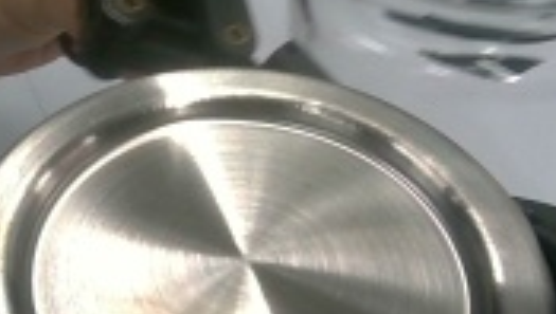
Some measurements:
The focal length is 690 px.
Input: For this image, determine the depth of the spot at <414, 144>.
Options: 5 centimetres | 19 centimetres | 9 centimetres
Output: 9 centimetres
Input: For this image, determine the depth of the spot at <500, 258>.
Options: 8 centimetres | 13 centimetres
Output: 8 centimetres
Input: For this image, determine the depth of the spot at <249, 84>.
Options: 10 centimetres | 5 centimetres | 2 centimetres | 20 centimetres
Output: 10 centimetres
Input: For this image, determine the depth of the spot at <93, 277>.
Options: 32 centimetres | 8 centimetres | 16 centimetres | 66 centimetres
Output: 8 centimetres
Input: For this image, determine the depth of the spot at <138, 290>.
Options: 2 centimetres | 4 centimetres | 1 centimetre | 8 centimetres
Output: 8 centimetres
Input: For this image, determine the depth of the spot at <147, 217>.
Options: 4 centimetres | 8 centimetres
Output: 8 centimetres
